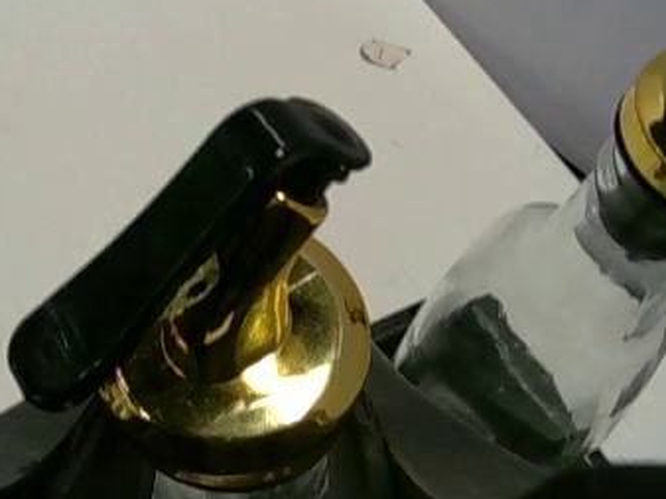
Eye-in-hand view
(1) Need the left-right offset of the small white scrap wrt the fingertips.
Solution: 6.9cm to the right
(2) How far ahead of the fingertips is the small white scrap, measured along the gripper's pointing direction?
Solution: 31.7cm
